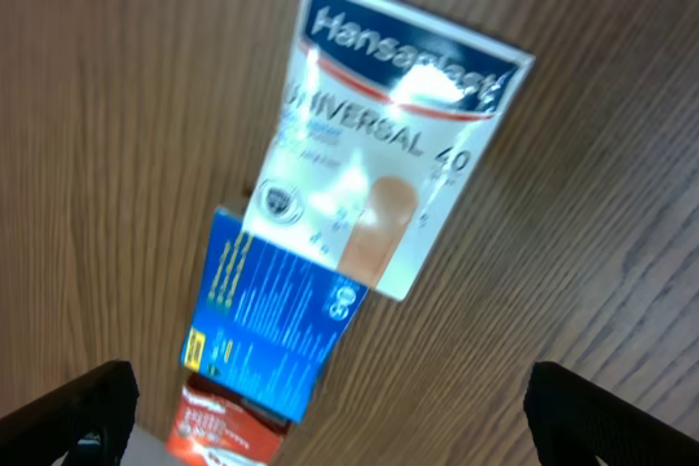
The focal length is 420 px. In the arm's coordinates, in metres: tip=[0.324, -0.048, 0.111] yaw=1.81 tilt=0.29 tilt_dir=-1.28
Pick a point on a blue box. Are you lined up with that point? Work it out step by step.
Blue box: pixel (278, 304)
Going straight down, the gripper lands at: (385, 231)
Gap right in the image ~ -0.051 m
Gap up in the image ~ -0.051 m
Image right, in the arm's axes = (cos(yaw), sin(yaw)) = (cos(1.81), sin(1.81)) = (-0.237, 0.972)
Image up, in the arm's axes = (-sin(yaw), cos(yaw)) = (-0.972, -0.237)
Move = gap right * image right + gap up * image up = -0.051 * (-0.237, 0.972) + (-0.051) * (-0.972, -0.237) = (0.062, -0.037) m
Goal = tip + move = (0.324, -0.048) + (0.062, -0.037) = (0.386, -0.085) m
Distance to move = sqrt(0.062**2 + (-0.037)**2) = 0.072 m
Lined up (within 0.02 m)? 0.072 >= 0.02, so no
